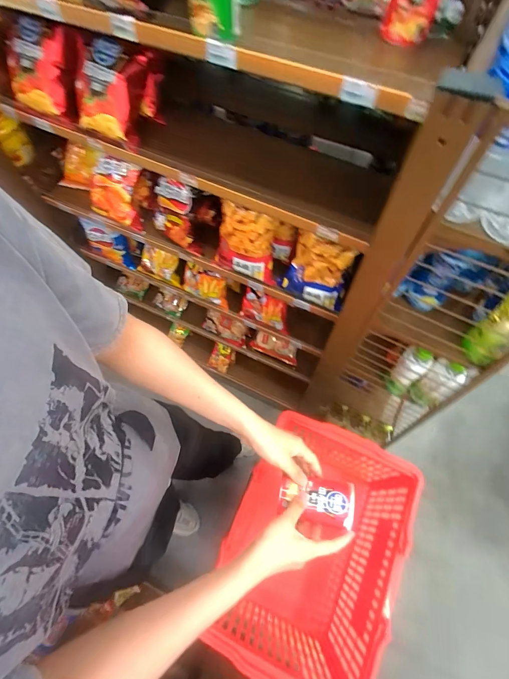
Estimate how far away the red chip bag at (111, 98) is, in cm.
69.9
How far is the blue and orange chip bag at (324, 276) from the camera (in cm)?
74.2
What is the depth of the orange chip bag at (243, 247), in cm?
77.4
